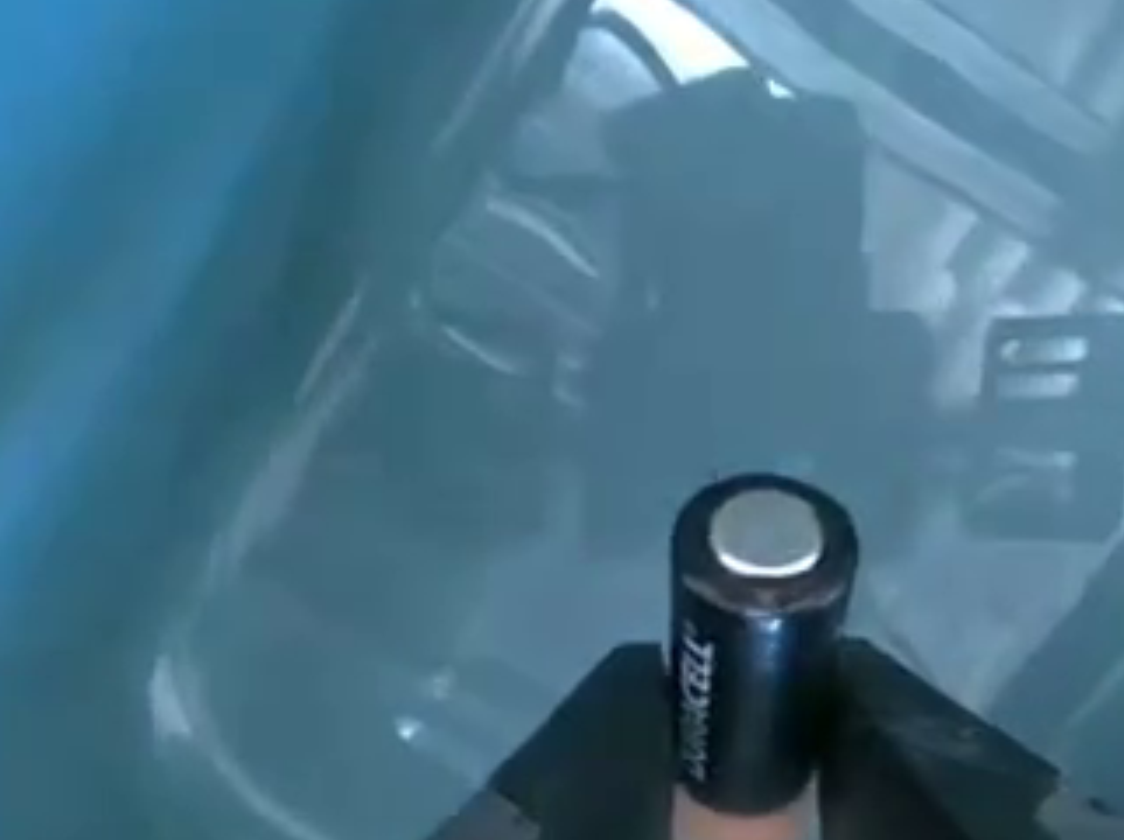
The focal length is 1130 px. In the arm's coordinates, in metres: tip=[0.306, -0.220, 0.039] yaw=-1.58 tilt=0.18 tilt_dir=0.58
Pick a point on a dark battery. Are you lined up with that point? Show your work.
Dark battery: pixel (754, 652)
Going straight down, the gripper lands at: (731, 699)
Gap right in the picture ≈ 0.001 m
Gap up in the picture ≈ 0.012 m
Picture right, in the arm's axes = (cos(yaw), sin(yaw)) = (cos(-1.58), sin(-1.58)) = (-0.009, -1.000)
Picture up, in the arm's axes = (-sin(yaw), cos(yaw)) = (1.000, -0.009)
Move = gap right * picture right + gap up * picture up = 0.001 * (-0.009, -1.000) + 0.012 * (1.000, -0.009) = (0.012, -0.001) m
New position = tip + move = (0.306, -0.220) + (0.012, -0.001) = (0.318, -0.221) m
Length of the move = sqrt(0.012^2 + (-0.001)^2) = 0.012 m
Lined up (within 0.02 m)? 0.012 < 0.02, so yes
